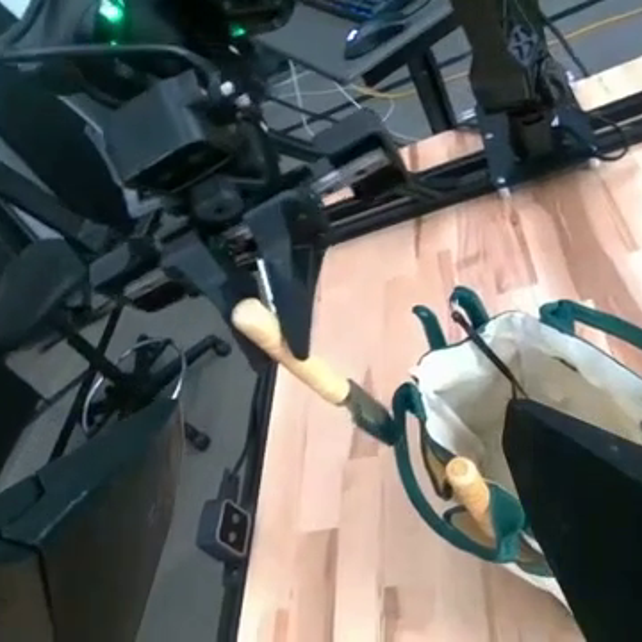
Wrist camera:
Input: Forward distance along the gripper's pointing direction, fingertips to the trowel @ (x=307, y=371)? Round it.
Output: 18 cm
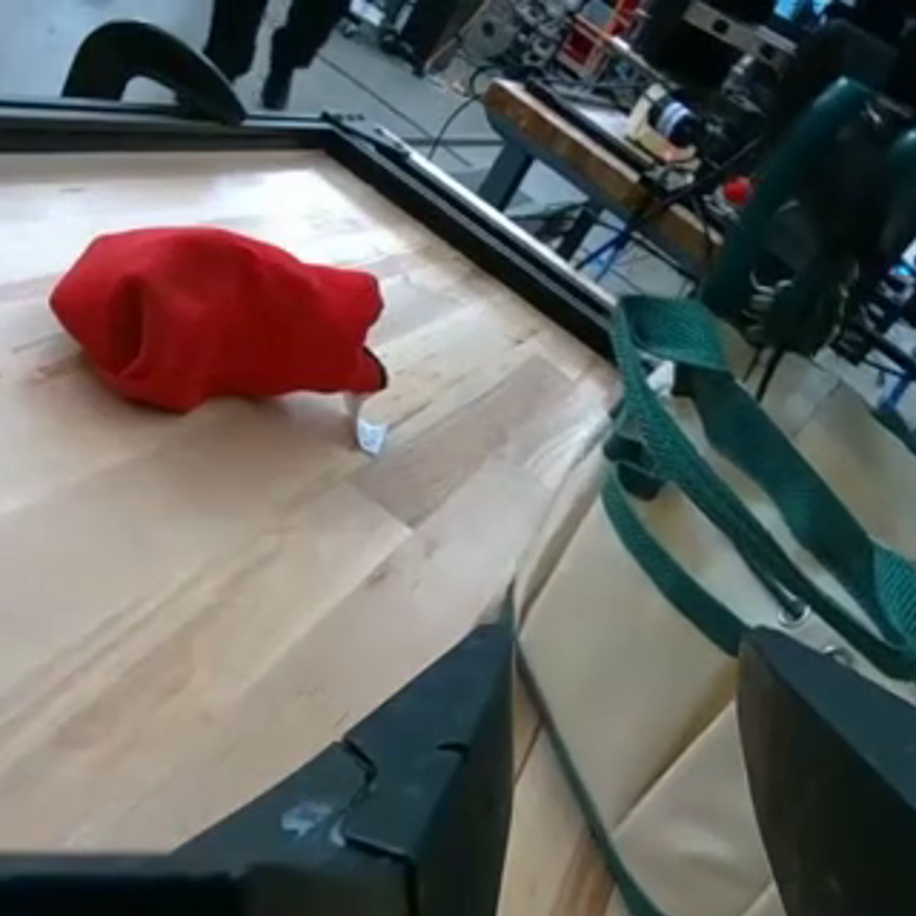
Input: Forward distance along the gripper's pointing direction, fingertips to the red glove @ (x=216, y=310)? Round it.
Output: 26 cm
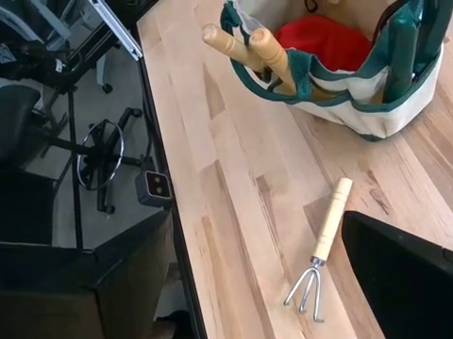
Input: Forward distance along the gripper's pointing direction, fingertips to the green-handled pruner @ (x=403, y=47)? Round it.
Output: 11 cm
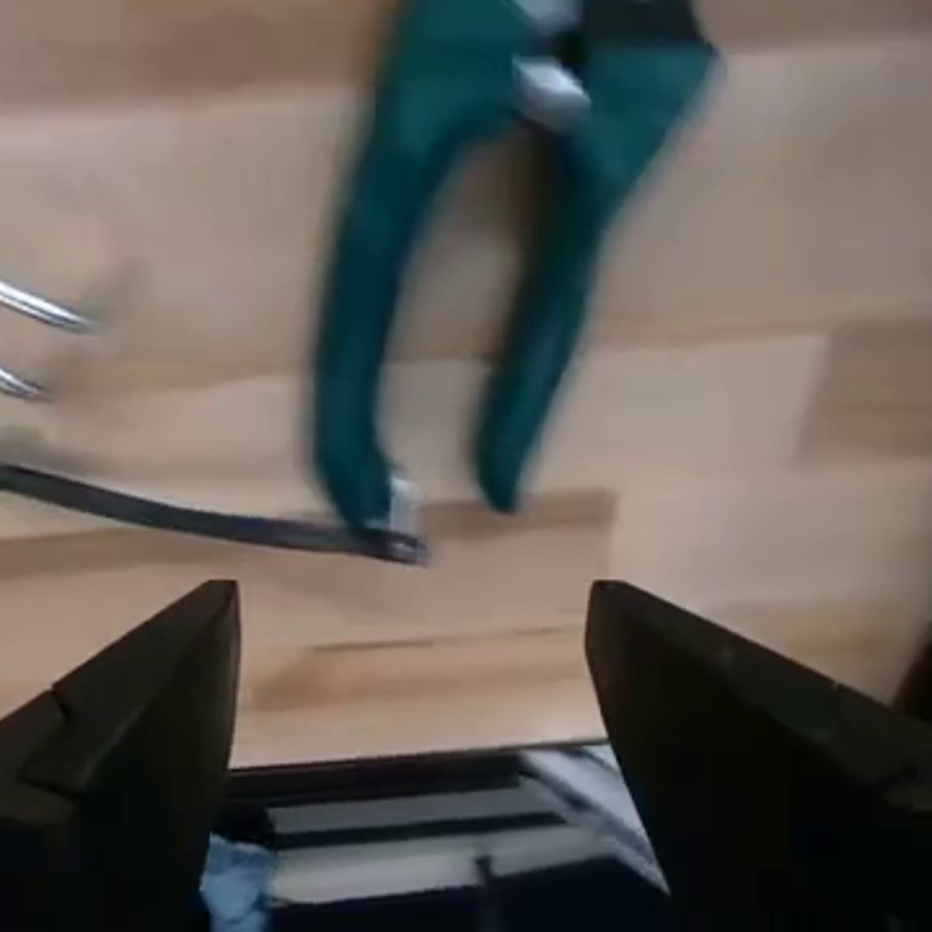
Input: Forward distance along the gripper's pointing direction, fingertips to the green-handled pruner @ (x=563, y=299)? Round it.
Output: 5 cm
